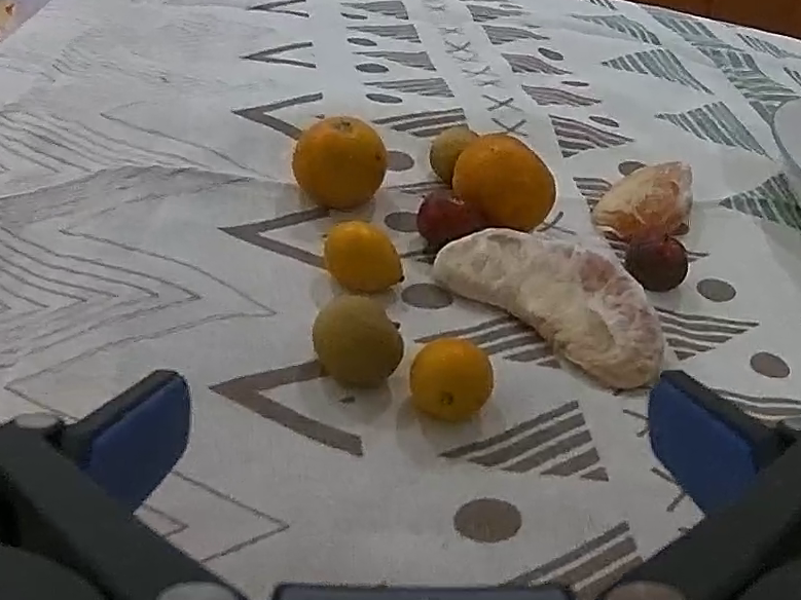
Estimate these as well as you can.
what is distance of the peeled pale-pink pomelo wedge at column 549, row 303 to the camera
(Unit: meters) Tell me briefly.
Around 0.27m.
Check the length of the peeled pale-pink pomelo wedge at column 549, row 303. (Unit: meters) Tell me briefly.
Looks like 0.08m.
